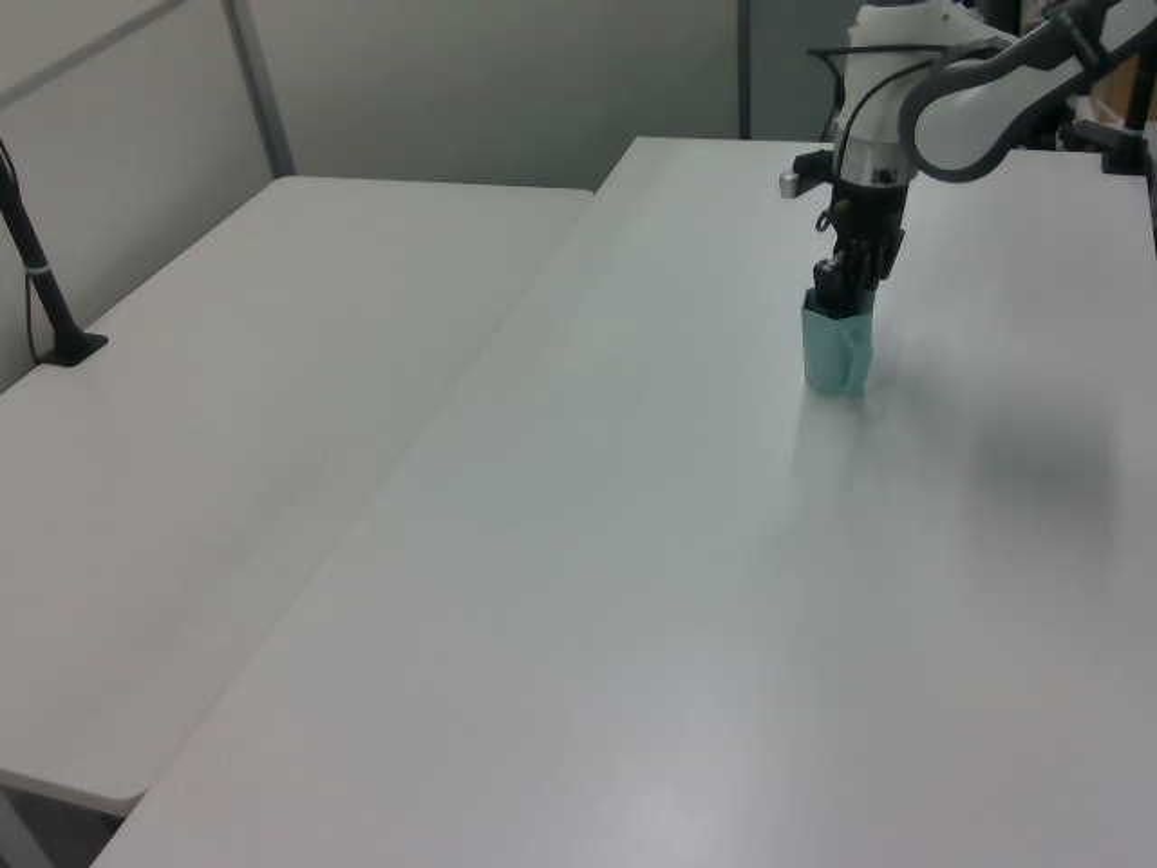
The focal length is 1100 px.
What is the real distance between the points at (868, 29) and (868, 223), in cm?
19.5
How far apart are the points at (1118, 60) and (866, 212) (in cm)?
28.9
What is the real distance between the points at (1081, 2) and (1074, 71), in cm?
5.3
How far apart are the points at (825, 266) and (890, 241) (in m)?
0.117
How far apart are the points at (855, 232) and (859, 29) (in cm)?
20.4
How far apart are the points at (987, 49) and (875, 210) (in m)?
0.189
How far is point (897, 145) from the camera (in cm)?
108.0
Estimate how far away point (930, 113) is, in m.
0.959
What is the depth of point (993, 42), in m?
1.015
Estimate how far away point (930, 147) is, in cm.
97.0
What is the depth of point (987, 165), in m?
0.971
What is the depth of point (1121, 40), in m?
0.881
